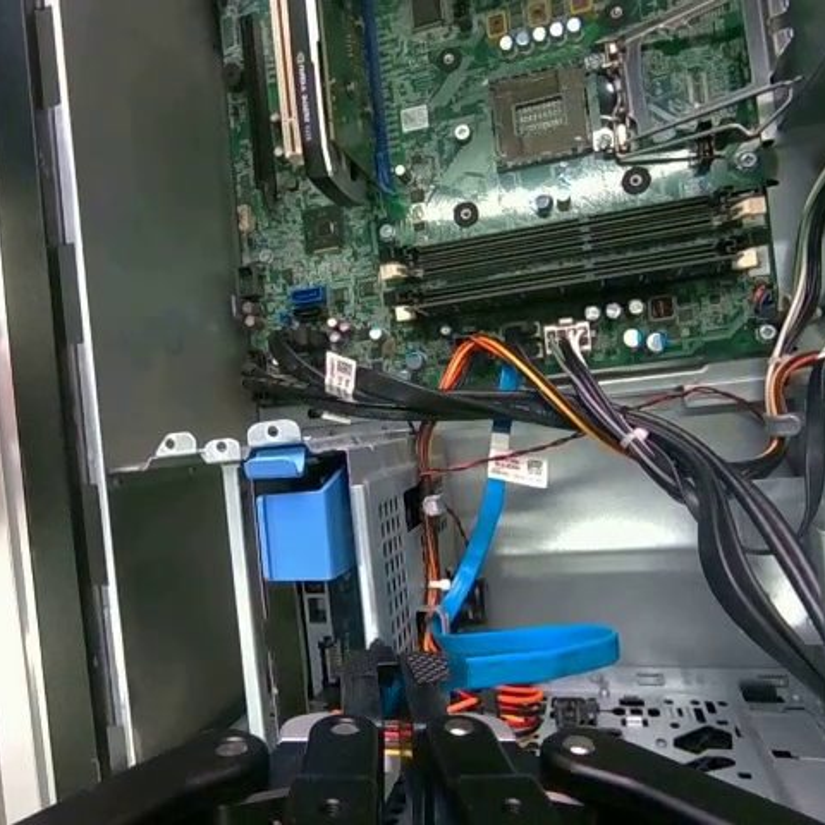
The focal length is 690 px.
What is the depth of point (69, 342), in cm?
21.5
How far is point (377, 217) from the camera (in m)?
0.339
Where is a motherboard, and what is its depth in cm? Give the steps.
Location: (528, 172)
Edges: (236, 191), (765, 191)
Span in the image = 765 − 236 = 529 px
Actual span ≈ 24.8 cm
Distance = focal length × actual span ÷ span in the image = 690 × 24.8 ÷ 529 = 32.3 cm
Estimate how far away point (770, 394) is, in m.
0.265
